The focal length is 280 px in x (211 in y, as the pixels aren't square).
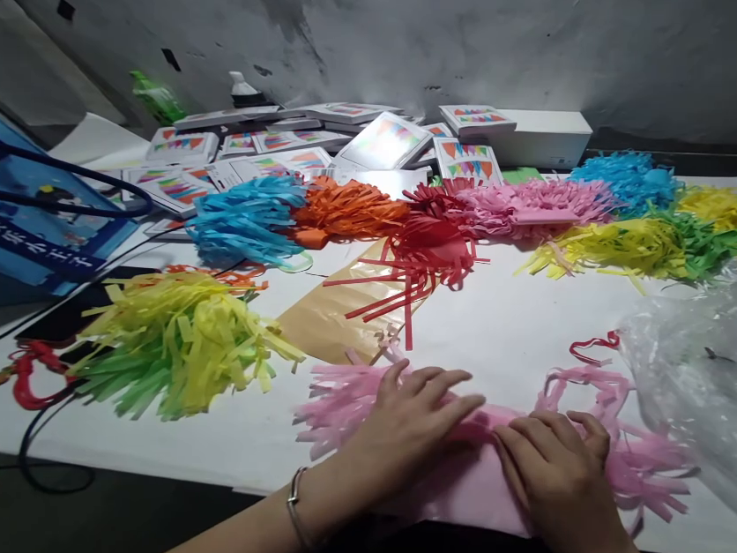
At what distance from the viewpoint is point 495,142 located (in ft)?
2.202

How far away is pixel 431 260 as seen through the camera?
47.2 centimetres

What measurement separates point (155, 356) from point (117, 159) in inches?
33.10

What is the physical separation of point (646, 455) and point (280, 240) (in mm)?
624

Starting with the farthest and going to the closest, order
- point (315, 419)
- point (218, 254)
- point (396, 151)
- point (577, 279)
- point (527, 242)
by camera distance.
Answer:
point (396, 151), point (218, 254), point (527, 242), point (577, 279), point (315, 419)

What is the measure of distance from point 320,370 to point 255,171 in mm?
593

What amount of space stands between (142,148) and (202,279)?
80.6 centimetres

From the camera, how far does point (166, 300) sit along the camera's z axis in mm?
425

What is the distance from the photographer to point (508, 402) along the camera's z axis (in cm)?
29.5

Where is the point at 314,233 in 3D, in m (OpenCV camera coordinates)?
(-0.095, -0.109, 0.575)

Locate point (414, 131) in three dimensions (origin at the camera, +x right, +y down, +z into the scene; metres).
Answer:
(0.114, -0.483, 0.674)

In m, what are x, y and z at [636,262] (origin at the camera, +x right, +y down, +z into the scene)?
(0.462, -0.032, 0.382)

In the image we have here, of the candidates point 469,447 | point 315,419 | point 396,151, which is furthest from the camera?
point 396,151

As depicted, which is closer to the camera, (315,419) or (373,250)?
(315,419)

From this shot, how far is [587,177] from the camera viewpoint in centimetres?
52.4

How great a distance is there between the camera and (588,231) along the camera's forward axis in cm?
39.7

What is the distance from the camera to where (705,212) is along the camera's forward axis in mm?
413

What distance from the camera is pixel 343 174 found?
654mm

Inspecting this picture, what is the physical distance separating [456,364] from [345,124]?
2.563 ft

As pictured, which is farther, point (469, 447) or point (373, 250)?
point (373, 250)

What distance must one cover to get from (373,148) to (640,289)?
693mm

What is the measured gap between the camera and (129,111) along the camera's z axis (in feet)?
4.107

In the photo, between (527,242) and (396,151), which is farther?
(396,151)
